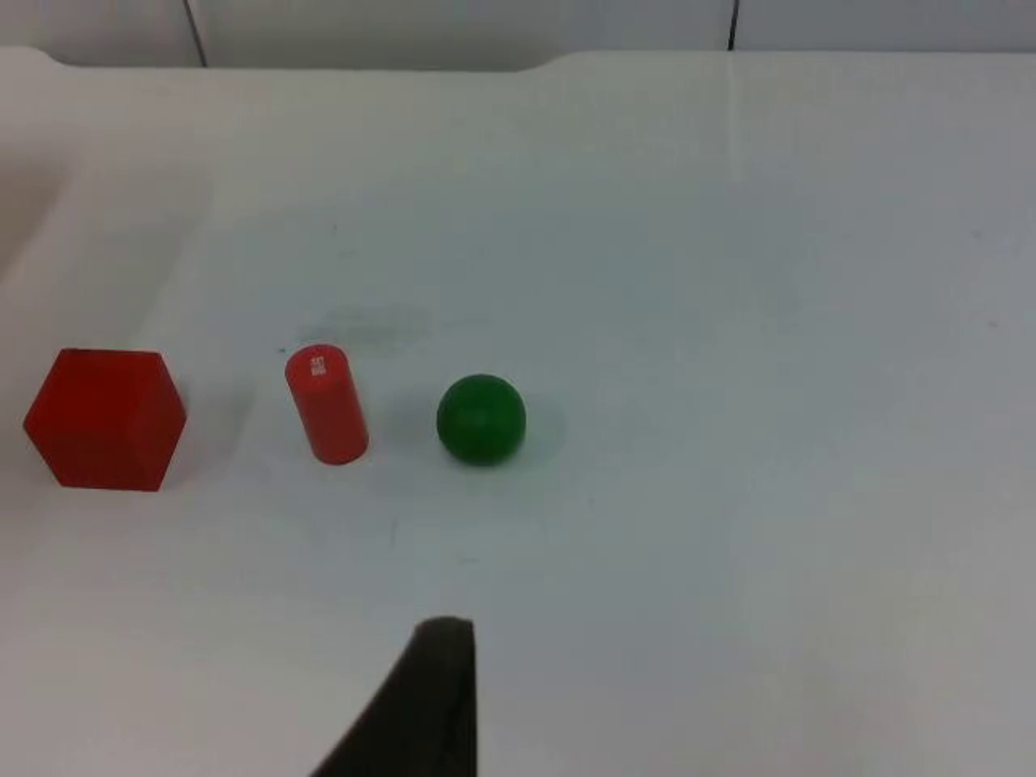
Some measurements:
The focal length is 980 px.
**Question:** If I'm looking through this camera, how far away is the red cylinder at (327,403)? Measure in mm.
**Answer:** 452 millimetres.

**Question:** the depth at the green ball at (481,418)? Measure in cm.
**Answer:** 45.9 centimetres.

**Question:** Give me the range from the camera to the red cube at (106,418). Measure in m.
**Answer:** 0.448 metres.

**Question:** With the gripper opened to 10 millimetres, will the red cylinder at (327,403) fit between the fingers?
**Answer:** Nope.

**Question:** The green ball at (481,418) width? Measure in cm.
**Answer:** 4.2 centimetres.

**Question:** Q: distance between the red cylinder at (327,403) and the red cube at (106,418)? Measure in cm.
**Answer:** 9.9 centimetres.

